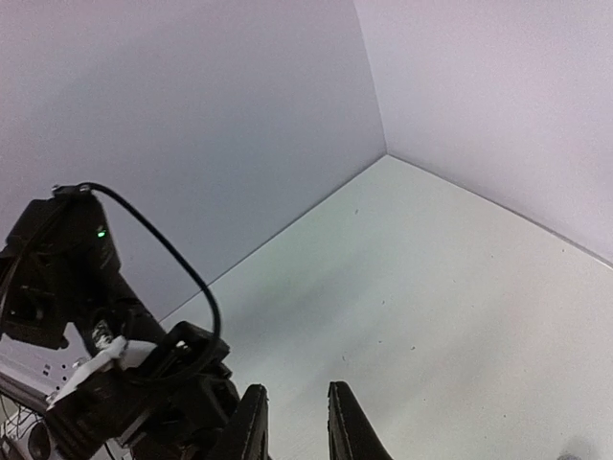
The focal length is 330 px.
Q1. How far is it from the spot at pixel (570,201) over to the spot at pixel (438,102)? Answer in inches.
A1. 12.7 in

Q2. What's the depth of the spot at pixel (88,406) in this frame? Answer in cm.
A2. 9.3 cm

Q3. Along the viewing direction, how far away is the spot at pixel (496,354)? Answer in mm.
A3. 403 mm

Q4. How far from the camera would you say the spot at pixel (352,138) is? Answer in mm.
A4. 736 mm

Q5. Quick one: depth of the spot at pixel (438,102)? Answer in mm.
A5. 586 mm

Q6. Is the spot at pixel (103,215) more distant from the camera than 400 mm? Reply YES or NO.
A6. NO

